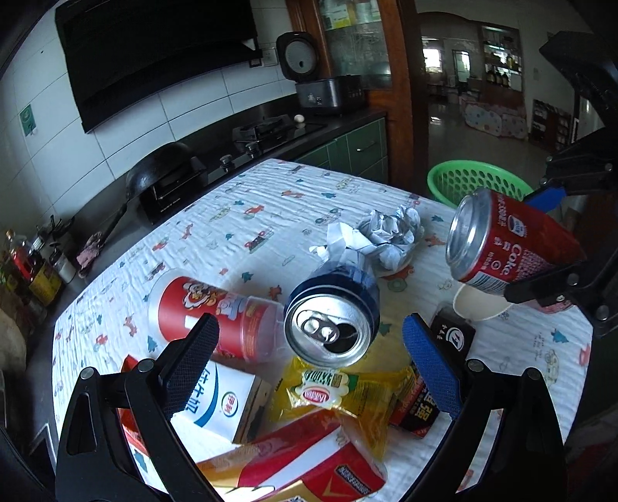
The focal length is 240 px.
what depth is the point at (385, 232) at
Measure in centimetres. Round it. Roughly 19 cm from the viewpoint.
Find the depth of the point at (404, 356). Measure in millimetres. Depth: 193 mm.
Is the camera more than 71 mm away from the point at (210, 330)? yes
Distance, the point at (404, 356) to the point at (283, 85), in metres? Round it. Around 1.42 m.
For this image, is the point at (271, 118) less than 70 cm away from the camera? no
